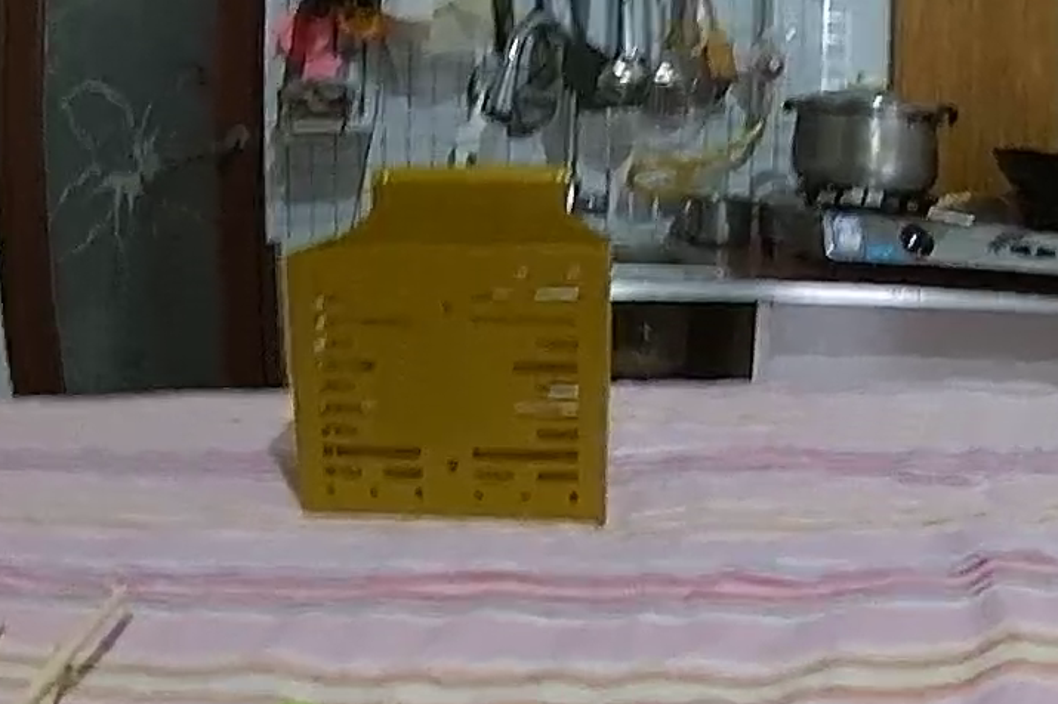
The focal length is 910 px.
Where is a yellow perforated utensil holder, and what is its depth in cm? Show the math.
Pixel: (447, 329)
Endpoints: (290, 345), (610, 345)
Size in pixels = 610 − 290 = 320 px
True size ≈ 15.1 cm
Depth = focal length × true size / size in pixels = 910 × 15.1 / 320 = 42.9 cm
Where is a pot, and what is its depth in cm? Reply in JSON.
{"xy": [858, 142], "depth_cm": 131.7}
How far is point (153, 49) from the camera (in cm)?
149.8
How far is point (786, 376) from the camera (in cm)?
127.3
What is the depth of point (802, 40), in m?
1.614
